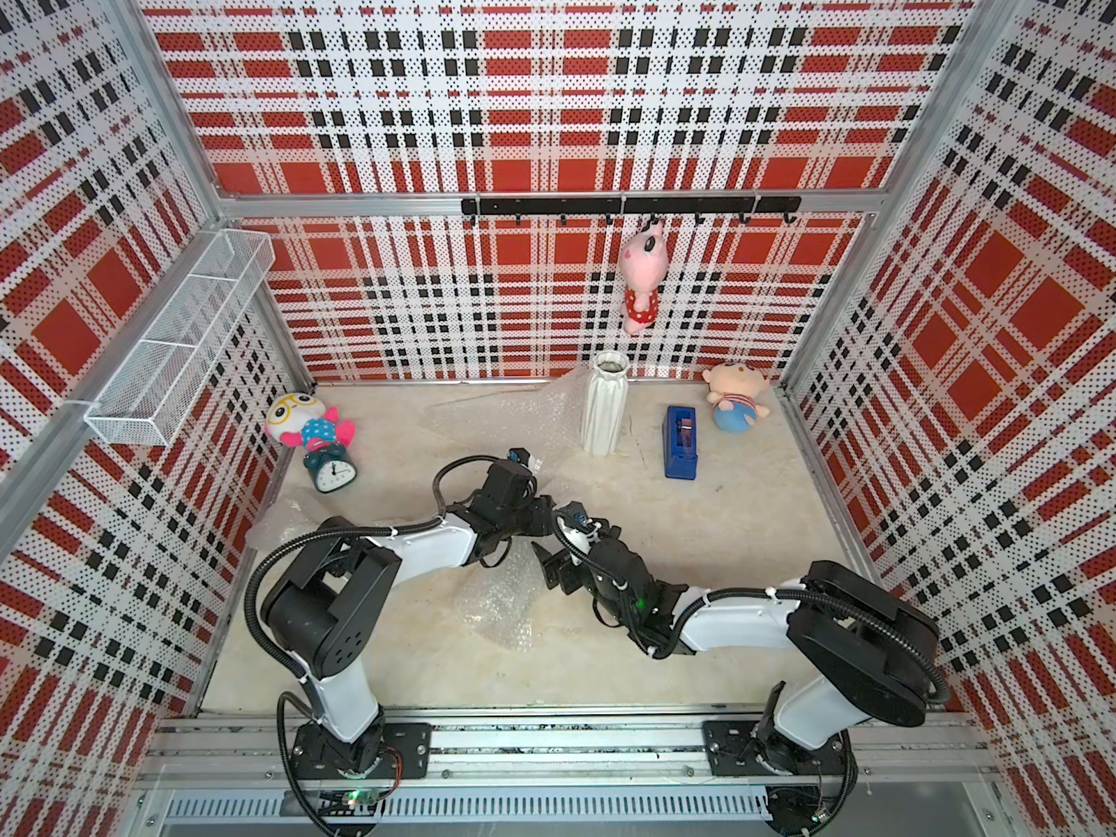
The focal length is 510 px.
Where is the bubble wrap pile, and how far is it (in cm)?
(545, 421), 110.1 cm
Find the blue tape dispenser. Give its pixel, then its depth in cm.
(681, 460), 102.2 cm
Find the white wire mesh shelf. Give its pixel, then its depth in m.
(162, 374), 0.729 m
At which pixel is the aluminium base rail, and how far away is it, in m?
(490, 768), 0.743 m
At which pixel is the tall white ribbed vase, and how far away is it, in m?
(604, 405), 0.978 m
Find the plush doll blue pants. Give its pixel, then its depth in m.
(736, 391), 1.138 m
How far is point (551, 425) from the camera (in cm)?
109.2
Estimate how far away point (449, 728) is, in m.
0.779
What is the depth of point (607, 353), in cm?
96.4
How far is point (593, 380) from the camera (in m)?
0.959
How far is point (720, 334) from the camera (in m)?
1.193
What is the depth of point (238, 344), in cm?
101.0
